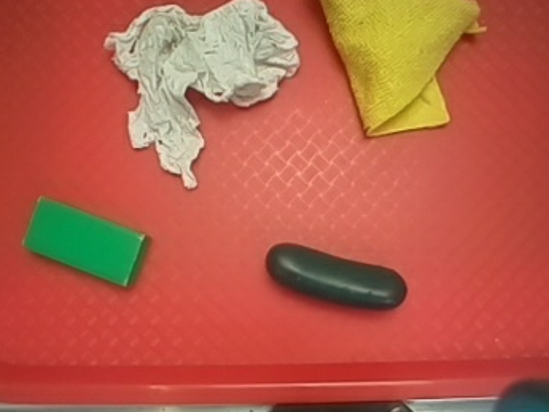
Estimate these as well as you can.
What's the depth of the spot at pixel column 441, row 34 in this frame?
275 millimetres
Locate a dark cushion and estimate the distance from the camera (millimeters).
This photo doesn't show any dark cushion.
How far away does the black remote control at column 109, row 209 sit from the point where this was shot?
I don't see a black remote control.
